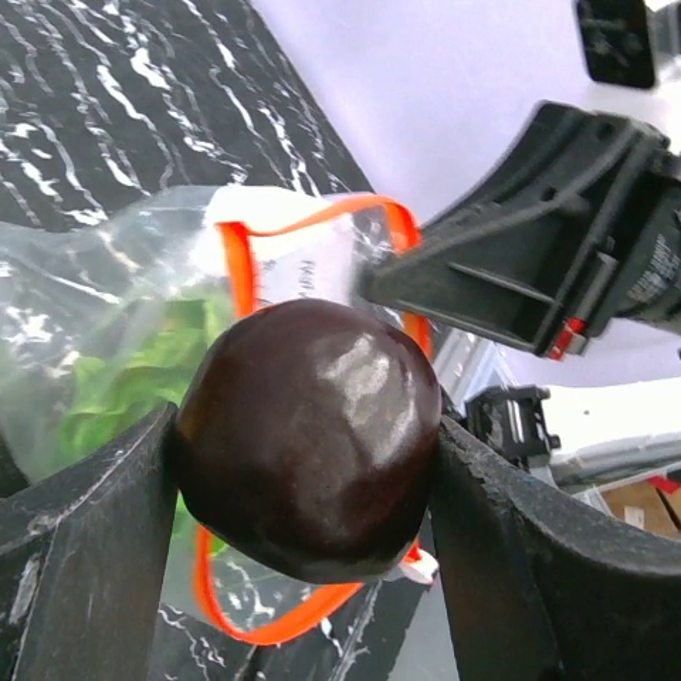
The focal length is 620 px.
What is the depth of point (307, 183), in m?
0.69
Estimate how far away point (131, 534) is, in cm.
7.5
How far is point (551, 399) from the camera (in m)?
0.57
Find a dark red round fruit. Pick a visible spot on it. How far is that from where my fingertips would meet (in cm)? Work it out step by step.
Where the fingertips would meet: at (301, 424), depth ≈ 14.9 cm
Dark red round fruit: at (301, 450), depth ≈ 11.1 cm
Ahead = object depth - fingertip depth = 11.1 - 14.9 = -3.8 cm
Right of the fingertips ≈ 0.0 cm
Down from the fingertips ≈ 0.0 cm
Total distance = sqrt(ahead^2 + right^2 + down^2) = sqrt((-3.8)^2 + 0.0^2 + 0.0^2) = 3.8 cm
